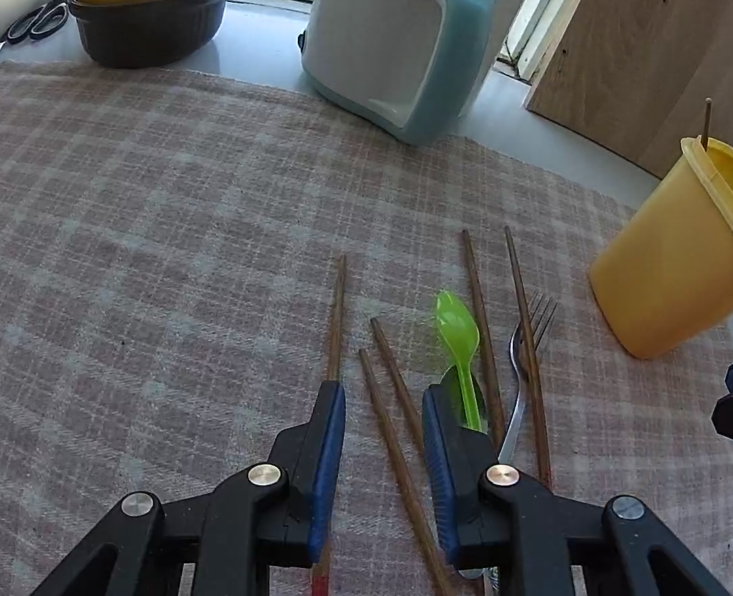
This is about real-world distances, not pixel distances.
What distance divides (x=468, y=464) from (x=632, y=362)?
0.840ft

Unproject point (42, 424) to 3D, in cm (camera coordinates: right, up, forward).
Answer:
(-16.3, -6.4, 15.8)

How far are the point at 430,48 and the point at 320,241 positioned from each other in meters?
0.15

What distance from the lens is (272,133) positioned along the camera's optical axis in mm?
294

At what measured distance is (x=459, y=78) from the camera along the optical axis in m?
0.24

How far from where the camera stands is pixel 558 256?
30.2 centimetres

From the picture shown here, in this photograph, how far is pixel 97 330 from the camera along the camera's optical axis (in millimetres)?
191

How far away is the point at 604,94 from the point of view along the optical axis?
38.7 cm

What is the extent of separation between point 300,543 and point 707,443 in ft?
1.15

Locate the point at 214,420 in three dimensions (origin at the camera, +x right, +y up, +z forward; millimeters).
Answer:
(-73, -59, 187)

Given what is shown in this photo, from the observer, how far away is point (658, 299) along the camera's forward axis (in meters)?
0.23

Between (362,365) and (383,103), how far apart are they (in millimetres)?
203

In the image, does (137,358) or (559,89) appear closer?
(137,358)

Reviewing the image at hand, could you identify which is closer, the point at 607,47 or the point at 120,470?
the point at 120,470

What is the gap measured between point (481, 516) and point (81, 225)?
0.26 m

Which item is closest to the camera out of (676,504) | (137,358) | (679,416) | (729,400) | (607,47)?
(729,400)

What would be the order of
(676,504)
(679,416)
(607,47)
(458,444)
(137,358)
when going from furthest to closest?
1. (607,47)
2. (679,416)
3. (676,504)
4. (137,358)
5. (458,444)

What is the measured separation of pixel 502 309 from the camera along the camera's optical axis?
0.26m

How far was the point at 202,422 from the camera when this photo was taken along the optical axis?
0.606 ft

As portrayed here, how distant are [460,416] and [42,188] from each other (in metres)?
0.31

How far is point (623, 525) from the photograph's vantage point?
0.194 feet

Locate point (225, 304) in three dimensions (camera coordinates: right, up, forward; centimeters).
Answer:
(-7.6, -0.4, 21.8)

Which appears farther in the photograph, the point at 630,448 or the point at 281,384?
the point at 630,448
